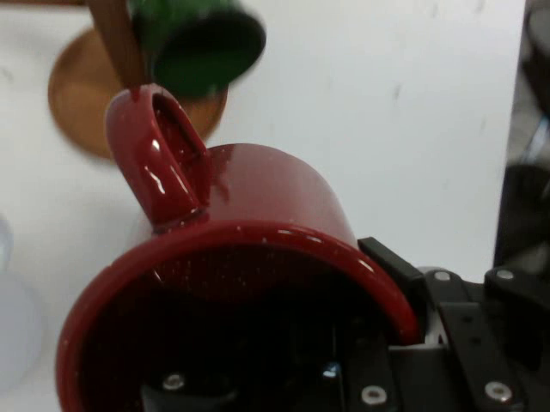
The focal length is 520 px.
### Could you check which is nearer to the camera, point (x=419, y=244) or point (x=537, y=217)?
point (x=419, y=244)

### What's the depth of point (x=55, y=33) in this frame? Measure in mm.
469

### i need the depth for point (x=259, y=41)
Measure in mm.
375

### How far is point (x=71, y=189) from me, looking through this camera? Measure in mm.
430

